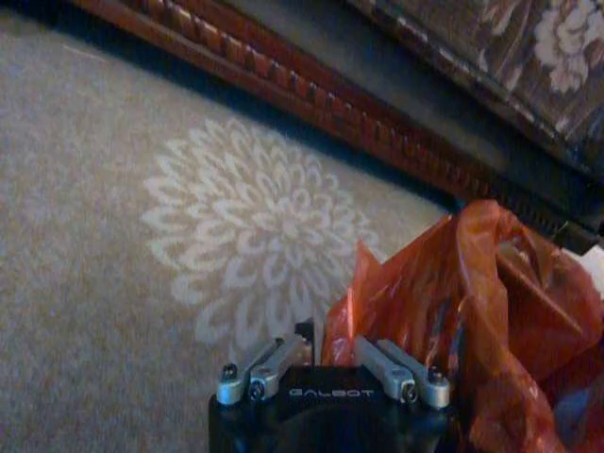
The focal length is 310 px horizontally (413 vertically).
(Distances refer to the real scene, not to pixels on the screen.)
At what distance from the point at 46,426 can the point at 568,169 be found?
117.5 cm

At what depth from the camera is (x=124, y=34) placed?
0.548 metres

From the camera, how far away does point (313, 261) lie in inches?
19.96

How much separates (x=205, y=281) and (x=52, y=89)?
295mm

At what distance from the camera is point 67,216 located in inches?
13.29

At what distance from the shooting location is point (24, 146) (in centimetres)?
35.5

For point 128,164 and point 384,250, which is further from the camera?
point 384,250

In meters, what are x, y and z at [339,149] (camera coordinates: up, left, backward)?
(0.150, -0.082, -0.764)

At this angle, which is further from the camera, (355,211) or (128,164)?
(355,211)

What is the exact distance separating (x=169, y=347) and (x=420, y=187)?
2.574 ft

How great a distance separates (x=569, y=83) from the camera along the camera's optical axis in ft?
1.881

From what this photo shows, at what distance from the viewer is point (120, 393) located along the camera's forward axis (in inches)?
10.94

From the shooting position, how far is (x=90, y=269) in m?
0.320

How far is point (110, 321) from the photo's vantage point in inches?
11.97

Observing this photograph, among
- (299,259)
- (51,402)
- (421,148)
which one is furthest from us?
(421,148)

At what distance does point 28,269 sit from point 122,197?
11.5cm

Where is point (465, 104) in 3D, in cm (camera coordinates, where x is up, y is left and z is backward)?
(20.4, -34.4, -65.9)

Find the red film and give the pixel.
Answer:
[472, 310]
